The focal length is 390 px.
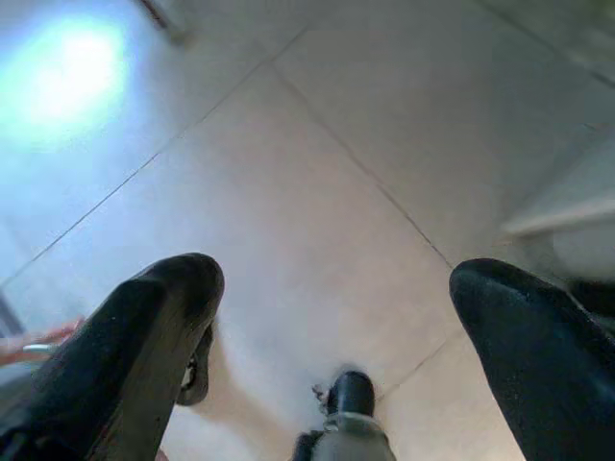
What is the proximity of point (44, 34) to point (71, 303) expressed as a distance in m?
0.585

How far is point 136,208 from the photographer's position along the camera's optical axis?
73.5 centimetres

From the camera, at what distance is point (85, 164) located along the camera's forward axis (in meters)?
0.760

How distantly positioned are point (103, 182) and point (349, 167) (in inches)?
18.69

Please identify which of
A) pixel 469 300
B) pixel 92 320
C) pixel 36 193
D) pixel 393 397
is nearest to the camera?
pixel 92 320

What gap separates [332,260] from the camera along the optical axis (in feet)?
2.256

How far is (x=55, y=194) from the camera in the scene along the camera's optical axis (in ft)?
2.491

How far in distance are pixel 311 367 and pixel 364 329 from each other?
112mm

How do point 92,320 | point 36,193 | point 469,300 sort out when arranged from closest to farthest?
point 92,320
point 469,300
point 36,193

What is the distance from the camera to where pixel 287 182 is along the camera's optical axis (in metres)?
0.708

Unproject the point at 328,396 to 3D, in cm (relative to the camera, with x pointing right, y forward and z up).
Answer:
(3.5, 66.0, -28.2)

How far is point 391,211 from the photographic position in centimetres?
69.0

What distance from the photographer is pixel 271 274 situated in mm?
691

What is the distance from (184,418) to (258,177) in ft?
1.450

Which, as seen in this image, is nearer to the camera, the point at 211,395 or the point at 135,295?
the point at 135,295

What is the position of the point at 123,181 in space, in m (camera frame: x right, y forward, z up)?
(-0.355, 0.746, 0.096)

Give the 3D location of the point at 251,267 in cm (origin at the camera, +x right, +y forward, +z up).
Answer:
(-10.0, 69.6, -6.6)

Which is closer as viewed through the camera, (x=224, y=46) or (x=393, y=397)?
(x=393, y=397)

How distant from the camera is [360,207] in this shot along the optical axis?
69.4cm

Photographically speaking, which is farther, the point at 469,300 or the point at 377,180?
the point at 377,180

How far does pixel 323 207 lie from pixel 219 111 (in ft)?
0.912

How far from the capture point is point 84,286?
73.1 cm

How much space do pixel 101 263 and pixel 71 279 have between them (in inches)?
2.64
